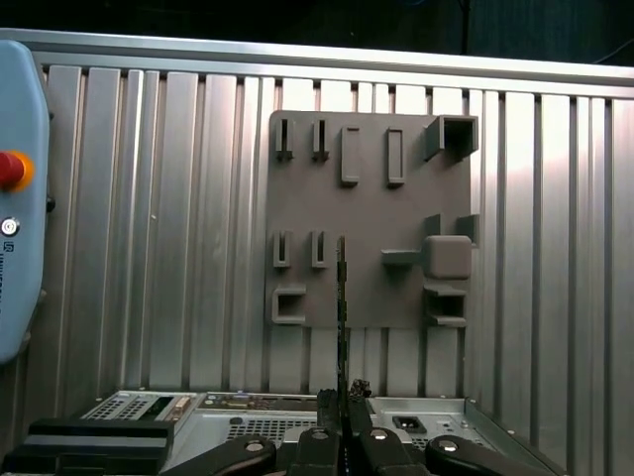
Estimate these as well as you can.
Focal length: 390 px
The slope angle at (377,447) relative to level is 90 degrees.
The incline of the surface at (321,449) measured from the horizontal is 89 degrees.
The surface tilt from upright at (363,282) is 88 degrees.
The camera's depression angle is 85 degrees.
